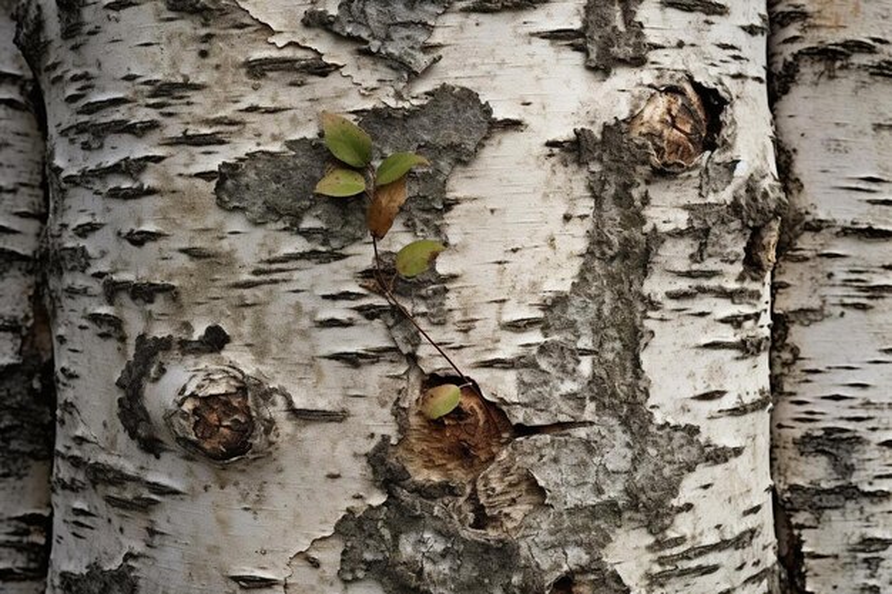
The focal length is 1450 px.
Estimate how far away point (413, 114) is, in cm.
61.2
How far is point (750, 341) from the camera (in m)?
0.67
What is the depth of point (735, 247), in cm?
65.7
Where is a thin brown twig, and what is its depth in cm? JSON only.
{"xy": [409, 315], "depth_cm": 60.6}
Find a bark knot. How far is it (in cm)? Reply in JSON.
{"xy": [221, 415], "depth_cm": 60.5}
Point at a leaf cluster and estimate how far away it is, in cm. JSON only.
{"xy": [374, 187], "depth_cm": 60.7}
